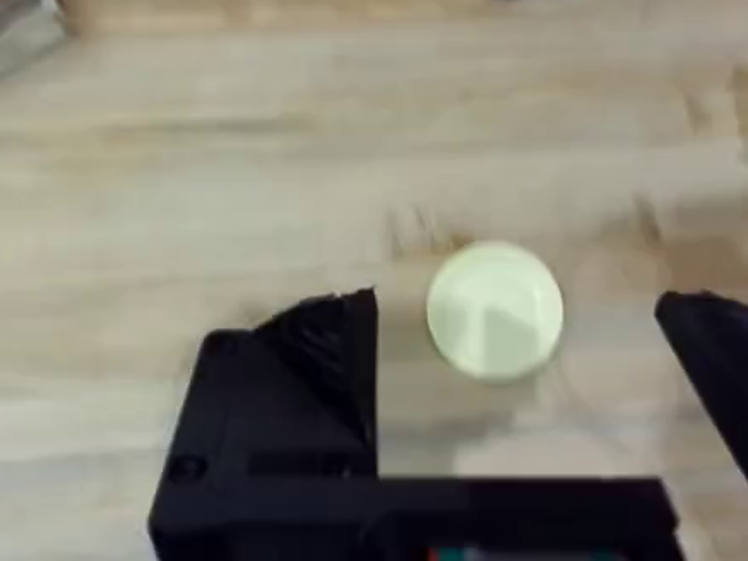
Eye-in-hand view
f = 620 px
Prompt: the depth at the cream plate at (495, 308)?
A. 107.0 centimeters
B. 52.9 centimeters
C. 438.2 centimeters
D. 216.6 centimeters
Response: B

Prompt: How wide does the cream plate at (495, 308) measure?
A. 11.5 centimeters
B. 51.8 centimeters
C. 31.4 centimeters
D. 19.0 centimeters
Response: A

